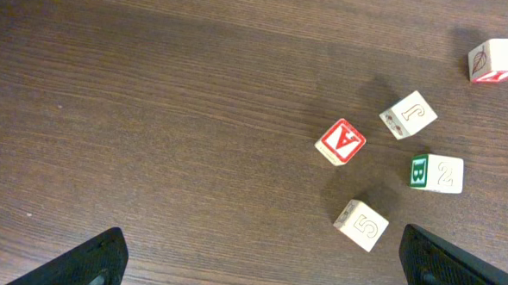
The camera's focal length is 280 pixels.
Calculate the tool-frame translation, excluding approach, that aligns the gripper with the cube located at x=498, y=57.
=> The sideways and vertical offset from the gripper's axis to the cube located at x=498, y=57 is 21.4 cm right and 3.1 cm up.
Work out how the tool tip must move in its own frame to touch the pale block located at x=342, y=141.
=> Go 6.7 cm right, 3.3 cm down and 14.8 cm forward.
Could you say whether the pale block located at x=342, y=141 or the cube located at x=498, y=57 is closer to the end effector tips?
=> It would be the pale block.
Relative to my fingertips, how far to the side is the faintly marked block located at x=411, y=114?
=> Something like 13.0 cm right.
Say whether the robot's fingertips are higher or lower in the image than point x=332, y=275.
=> In the image, the robot's fingertips appear higher than point x=332, y=275.
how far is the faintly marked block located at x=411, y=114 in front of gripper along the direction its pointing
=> That'd be 16.2 cm.
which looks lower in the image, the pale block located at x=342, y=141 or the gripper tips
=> In the image, the gripper tips appear lower than the pale block located at x=342, y=141.
